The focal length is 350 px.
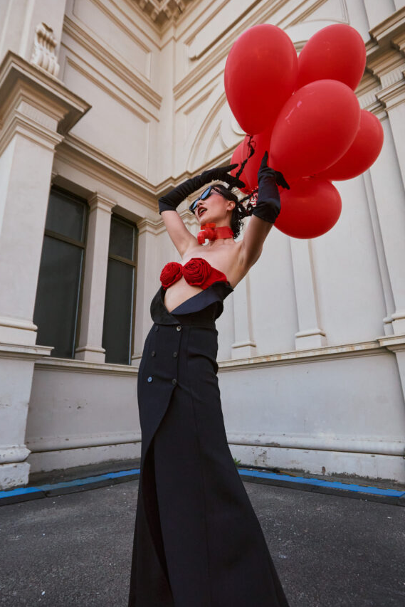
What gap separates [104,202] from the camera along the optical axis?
6110 mm

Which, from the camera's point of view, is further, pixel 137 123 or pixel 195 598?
pixel 137 123

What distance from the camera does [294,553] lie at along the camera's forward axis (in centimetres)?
192

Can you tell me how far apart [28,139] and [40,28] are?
2053 mm

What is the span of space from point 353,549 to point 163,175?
6951 millimetres

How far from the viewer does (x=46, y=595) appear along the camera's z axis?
1.55 meters

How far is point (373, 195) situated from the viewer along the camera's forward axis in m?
4.30

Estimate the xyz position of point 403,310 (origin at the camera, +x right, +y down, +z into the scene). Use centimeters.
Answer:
(218, 8, 371)

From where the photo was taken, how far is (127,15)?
306 inches

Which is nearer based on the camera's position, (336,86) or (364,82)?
(336,86)

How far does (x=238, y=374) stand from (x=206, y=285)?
12.6ft

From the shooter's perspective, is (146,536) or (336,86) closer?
(146,536)

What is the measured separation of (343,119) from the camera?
1454 mm

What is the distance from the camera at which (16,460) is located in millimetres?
3549

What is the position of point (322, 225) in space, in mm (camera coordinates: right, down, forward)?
(651, -417, 1864)

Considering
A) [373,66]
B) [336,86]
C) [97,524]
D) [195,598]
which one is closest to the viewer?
[195,598]

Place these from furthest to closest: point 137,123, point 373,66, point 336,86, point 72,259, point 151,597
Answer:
point 137,123, point 72,259, point 373,66, point 336,86, point 151,597

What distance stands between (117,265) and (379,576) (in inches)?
226

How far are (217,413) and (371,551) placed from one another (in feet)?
5.27

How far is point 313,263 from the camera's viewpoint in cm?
467

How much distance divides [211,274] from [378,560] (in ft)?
5.97

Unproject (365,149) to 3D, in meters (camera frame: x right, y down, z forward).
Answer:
(0.89, -0.84, 1.88)

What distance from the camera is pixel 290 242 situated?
4970 mm
